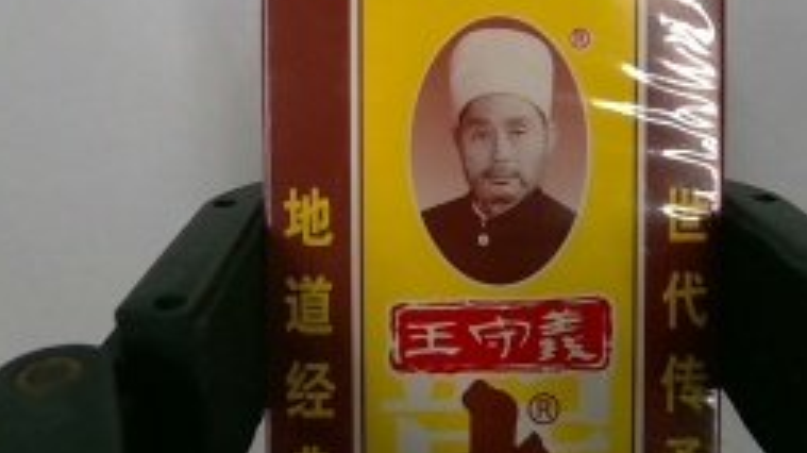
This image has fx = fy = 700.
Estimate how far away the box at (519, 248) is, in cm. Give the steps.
Real size ≈ 5.4 cm
Endpoints: (269, 248), (709, 248)
Apparent size = 709 - 269 = 440 px
Depth = focal length * real size / apparent size = 700 * 5.4 / 440 = 8.6 cm
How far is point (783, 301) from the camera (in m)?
0.076
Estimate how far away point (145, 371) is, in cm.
6.7
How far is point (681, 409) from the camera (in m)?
0.086
